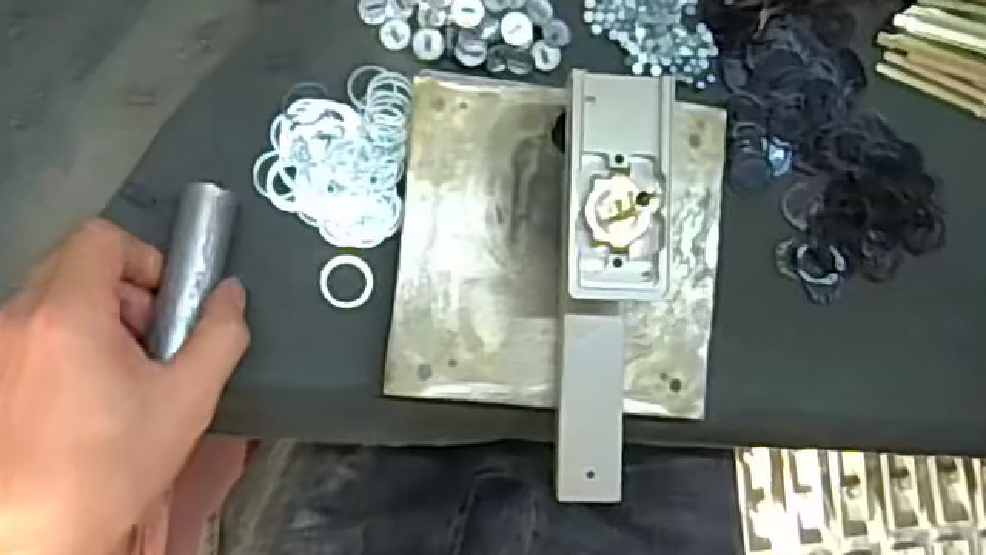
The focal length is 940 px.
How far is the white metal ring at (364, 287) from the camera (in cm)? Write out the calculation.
Endpoints: (318, 281), (374, 281)
Real span ≈ 2.6 cm
Span in the image = 374 − 318 = 56 px
Distance = focal length × real span ÷ span in the image = 940 × 2.6 ÷ 56 = 43.6 cm
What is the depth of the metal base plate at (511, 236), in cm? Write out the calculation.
Endpoints: (560, 87), (529, 407)
Real span ≈ 15.1 cm
Span in the image = √((560 − 529)² + (407 − 87)²) = 321 px
Distance = focal length × real span ÷ span in the image = 940 × 15.1 ÷ 321 = 44.2 cm
